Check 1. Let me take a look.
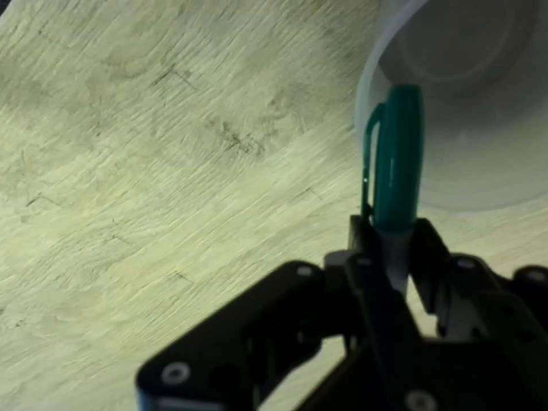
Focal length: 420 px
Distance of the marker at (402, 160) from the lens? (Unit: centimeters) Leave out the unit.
14.0
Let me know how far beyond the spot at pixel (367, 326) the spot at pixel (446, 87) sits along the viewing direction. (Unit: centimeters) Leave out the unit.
14.4
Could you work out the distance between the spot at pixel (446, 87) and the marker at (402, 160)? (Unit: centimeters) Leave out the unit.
12.1
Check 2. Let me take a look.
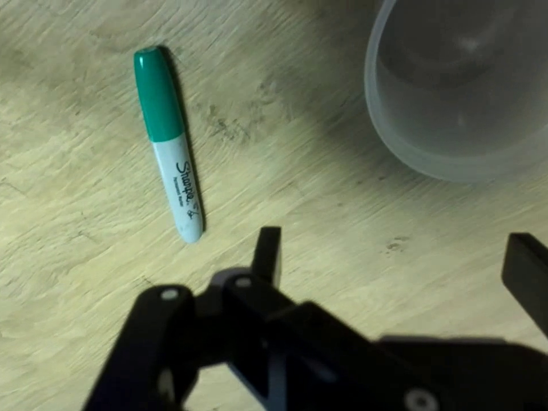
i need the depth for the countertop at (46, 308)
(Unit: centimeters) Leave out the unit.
37.7
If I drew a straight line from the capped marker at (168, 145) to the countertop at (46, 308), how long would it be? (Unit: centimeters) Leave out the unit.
21.4
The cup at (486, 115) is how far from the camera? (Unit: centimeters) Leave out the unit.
21.9
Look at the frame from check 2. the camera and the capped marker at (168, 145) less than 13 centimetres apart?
No.
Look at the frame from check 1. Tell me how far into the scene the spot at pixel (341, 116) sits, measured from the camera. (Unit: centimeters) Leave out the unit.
25.8
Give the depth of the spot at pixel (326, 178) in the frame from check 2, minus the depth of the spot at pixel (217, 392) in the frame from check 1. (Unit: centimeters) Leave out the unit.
21.0
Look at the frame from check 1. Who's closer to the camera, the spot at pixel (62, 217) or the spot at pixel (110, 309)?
spot at pixel (62, 217)
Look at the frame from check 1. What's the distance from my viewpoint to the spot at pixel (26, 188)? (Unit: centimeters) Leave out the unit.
31.1
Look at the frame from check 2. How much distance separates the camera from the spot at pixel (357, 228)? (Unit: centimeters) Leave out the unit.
32.6
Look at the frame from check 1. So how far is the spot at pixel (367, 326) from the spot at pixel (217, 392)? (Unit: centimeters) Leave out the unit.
3.4
